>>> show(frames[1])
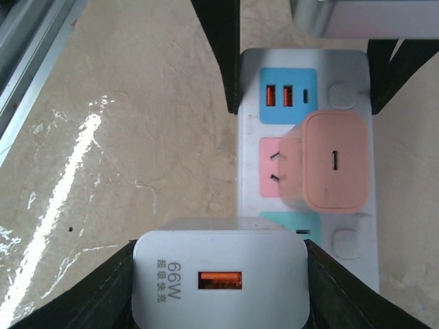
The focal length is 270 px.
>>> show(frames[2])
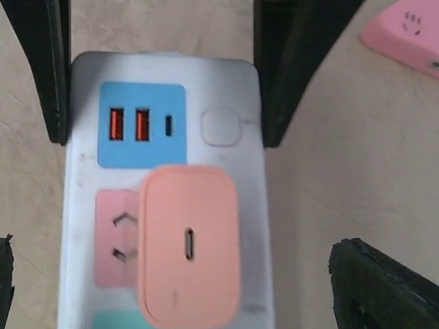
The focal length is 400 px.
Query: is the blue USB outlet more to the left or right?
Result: Left
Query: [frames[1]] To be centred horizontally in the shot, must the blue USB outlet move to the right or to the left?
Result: Left
